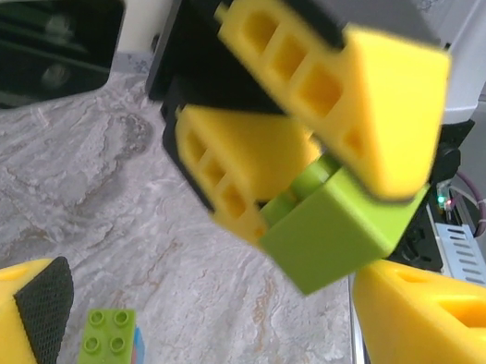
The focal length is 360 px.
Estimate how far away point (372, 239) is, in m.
0.076
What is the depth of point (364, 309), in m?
0.087
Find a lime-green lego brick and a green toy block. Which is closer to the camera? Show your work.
Lime-green lego brick: pixel (109, 335), depth ~ 23.0 cm
Green toy block: pixel (336, 230), depth ~ 8.0 cm
Depths: 8.0 < 23.0
Answer: green toy block
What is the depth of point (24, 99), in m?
0.112
